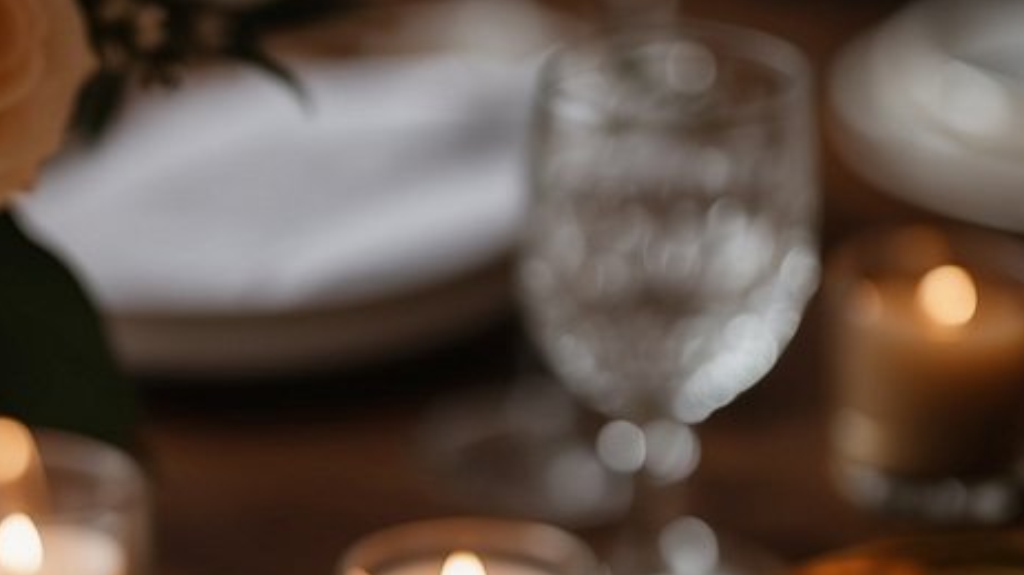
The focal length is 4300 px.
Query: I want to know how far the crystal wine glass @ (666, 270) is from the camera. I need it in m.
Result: 0.978 m.
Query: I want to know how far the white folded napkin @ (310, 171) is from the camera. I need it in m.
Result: 1.162 m.
